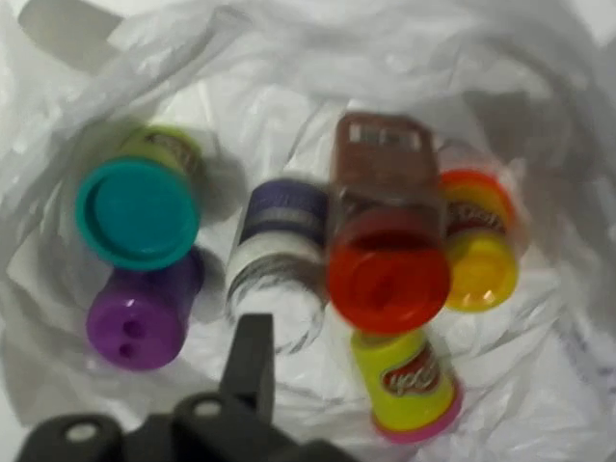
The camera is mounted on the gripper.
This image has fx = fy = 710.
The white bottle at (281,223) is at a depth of 28.2 cm.
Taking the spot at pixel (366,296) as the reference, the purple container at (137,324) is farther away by 7.7 cm.
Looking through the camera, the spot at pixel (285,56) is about 27.1 cm away.
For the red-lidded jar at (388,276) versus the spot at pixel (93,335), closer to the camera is the red-lidded jar at (388,276).
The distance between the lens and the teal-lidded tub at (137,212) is 29.7 cm.
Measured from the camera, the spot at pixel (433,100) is 29.4 cm away.
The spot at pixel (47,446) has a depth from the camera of 10.5 cm.
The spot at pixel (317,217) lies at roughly 29.1 cm from the camera.
